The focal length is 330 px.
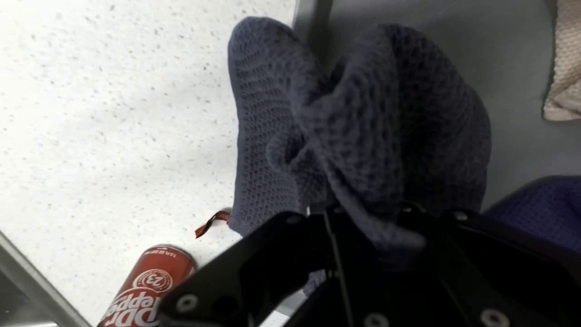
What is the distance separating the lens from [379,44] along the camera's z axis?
122 mm

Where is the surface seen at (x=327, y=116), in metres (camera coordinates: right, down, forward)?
(0.011, -0.015, 0.111)

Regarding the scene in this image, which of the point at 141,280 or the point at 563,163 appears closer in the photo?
the point at 563,163

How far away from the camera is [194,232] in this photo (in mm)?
305

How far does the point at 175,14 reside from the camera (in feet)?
0.683

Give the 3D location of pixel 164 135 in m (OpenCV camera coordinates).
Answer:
(-0.099, -0.019, 0.254)

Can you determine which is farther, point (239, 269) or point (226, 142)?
point (226, 142)

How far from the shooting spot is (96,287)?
1.175 feet

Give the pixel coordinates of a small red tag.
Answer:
(223,215)

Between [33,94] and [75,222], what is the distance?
127mm

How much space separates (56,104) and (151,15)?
10.8cm

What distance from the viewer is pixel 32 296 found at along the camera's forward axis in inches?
14.79

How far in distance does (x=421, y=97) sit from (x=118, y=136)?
0.739 ft

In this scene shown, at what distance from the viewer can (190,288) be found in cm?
8.7

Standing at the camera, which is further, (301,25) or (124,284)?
(124,284)

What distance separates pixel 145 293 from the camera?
0.268 m

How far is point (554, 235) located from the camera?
0.230 m

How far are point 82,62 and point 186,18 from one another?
0.084 meters
